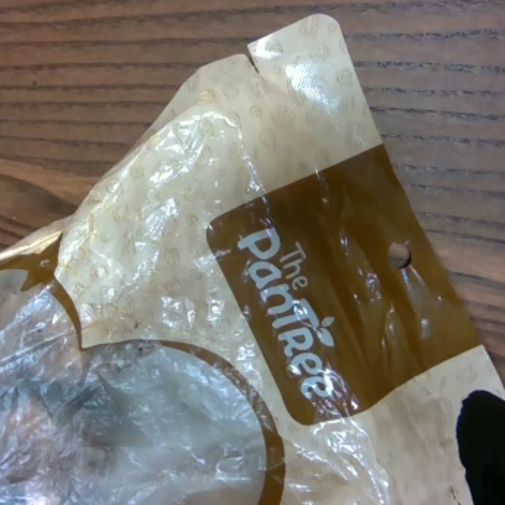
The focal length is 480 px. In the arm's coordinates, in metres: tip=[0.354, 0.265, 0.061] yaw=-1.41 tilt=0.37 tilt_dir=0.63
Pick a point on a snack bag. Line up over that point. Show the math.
Snack bag: pixel (214, 346)
Going straight down, the gripper lands at: (262, 333)
Offset right in the image ≈ -0.015 m
Offset up in the image ≈ -0.005 m
Image right, in the arm's axes = (cos(yaw), sin(yaw)) = (cos(-1.41), sin(-1.41)) = (0.160, -0.987)
Image up, in the arm's axes = (-sin(yaw), cos(yaw)) = (0.987, 0.160)
Move = offset right × image right + offset up × image up = -0.015 × (0.160, -0.987) + (-0.005) × (0.987, 0.160) = (-0.007, 0.014) m
Goal = tip + move = (0.354, 0.265) + (-0.007, 0.014) = (0.347, 0.279) m
Distance to move = √((-0.007)² + 0.014²) = 0.016 m
Already lined up (within 0.02 m)? 0.016 < 0.02, so yes
